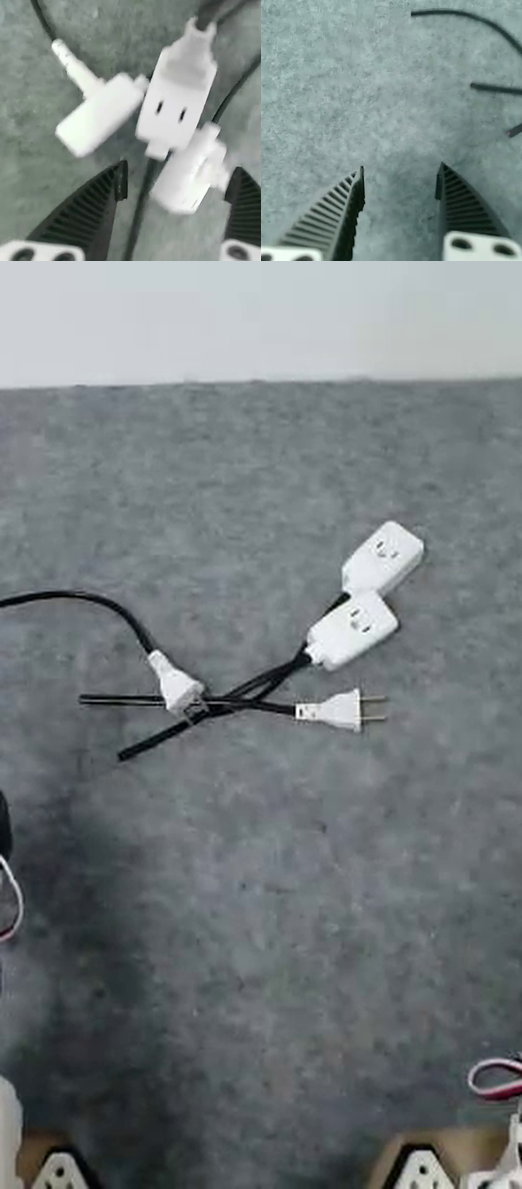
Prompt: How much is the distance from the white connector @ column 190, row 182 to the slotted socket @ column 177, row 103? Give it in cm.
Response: 5.0

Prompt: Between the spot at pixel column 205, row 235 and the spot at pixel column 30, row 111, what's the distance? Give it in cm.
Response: 15.2

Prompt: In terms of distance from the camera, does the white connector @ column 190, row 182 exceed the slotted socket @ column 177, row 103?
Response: yep

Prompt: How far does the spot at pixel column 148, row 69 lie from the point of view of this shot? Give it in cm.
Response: 15.9

